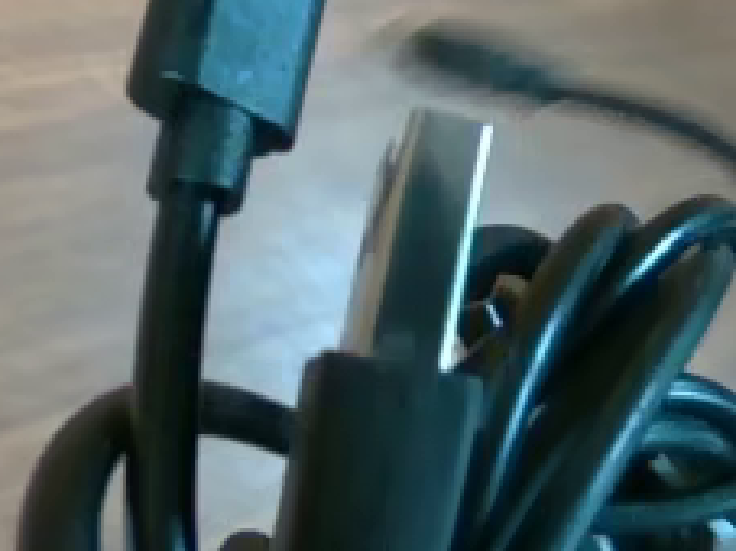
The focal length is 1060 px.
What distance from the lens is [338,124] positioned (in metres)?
0.350

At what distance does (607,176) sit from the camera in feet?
1.391

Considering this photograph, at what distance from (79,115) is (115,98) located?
1.3 centimetres

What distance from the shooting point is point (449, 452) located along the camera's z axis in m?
0.073

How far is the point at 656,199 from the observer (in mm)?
439

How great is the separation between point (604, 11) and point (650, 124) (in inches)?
2.03

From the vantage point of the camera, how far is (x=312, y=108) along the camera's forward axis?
34.5 cm

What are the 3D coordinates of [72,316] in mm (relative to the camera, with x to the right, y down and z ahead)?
(-81, 11, 287)

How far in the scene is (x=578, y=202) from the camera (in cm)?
41.1

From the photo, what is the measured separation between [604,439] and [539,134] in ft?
1.073

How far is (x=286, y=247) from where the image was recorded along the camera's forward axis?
331 millimetres

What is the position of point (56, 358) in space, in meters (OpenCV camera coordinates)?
(-0.084, 0.022, 0.283)

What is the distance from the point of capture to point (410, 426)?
73 mm

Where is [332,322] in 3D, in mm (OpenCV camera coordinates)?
(-12, 14, 336)

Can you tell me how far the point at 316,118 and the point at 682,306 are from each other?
0.258 m

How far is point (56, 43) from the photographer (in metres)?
0.297
